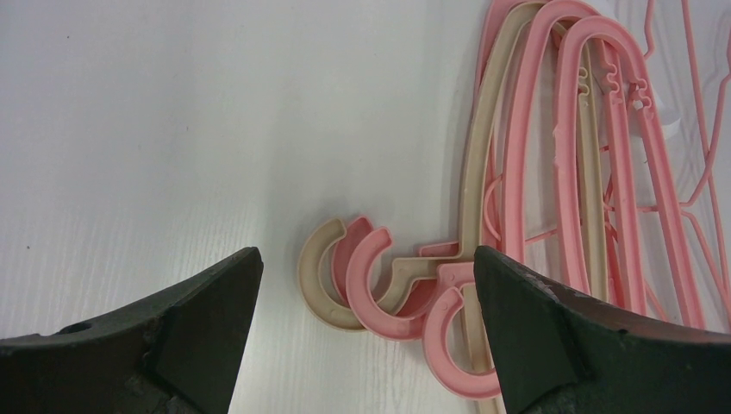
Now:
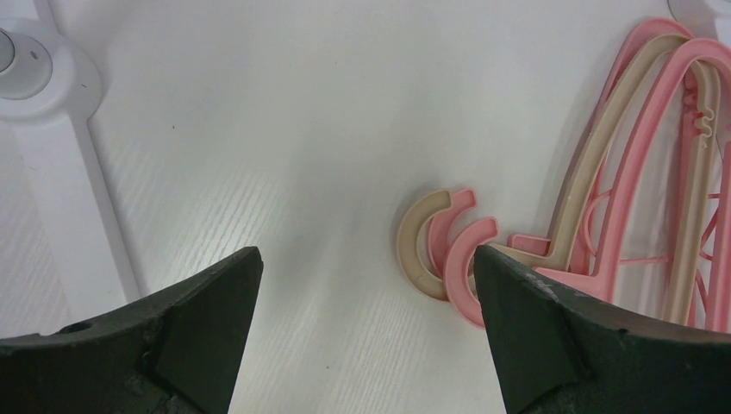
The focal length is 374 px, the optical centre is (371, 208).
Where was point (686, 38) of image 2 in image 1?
[542, 3]
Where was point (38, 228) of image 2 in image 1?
out of view
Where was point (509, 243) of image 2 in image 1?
[417, 254]
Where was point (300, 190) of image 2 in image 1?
[185, 258]
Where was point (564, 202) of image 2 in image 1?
[461, 195]
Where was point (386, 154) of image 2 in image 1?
[267, 197]
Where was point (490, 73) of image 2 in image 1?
[356, 86]
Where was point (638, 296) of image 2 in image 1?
[558, 264]
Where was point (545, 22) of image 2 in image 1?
[402, 19]
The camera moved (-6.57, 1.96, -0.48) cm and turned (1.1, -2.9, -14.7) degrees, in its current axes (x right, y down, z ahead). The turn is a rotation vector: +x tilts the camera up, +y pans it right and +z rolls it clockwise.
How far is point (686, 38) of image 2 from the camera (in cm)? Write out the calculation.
Same point in image 1: (542, 3)
Lens distortion: small
Without the rotation = (542, 3) rotated by (-1.1, 2.9, 14.7) degrees = (611, 60)
Parallax in x = 611 - 686 = -75 px
Pixels from centre = 611 - 371 = 240 px
Depth = (focal length * move right - pixels from centre * move ahead) / parallax = (374 * (-6.57) - 240 * (-0.48)) / (-75) = (-2457.18 - (-115.2)) / (-75) = -2341.98 / (-75) = 31.2 cm
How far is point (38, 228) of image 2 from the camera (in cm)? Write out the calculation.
Same point in image 1: out of view, so can't triangulate
Depth ~ 21.5 cm
